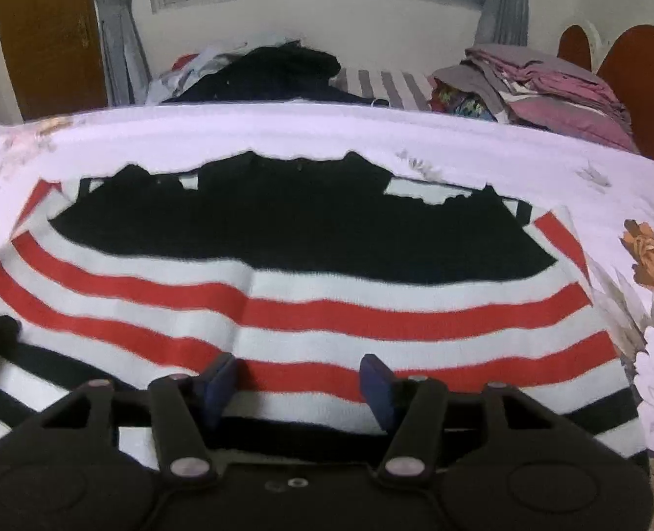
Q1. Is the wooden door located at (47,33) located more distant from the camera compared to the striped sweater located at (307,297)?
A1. yes

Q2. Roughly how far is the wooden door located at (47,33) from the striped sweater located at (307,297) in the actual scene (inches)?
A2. roughly 95 in

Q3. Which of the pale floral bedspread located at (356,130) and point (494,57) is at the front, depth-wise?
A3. the pale floral bedspread located at (356,130)

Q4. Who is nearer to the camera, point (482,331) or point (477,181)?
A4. point (482,331)

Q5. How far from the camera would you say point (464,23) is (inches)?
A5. roughly 55 in

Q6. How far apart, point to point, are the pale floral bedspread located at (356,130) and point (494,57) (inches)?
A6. roughly 35 in

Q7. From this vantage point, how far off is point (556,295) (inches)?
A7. roughly 8 in

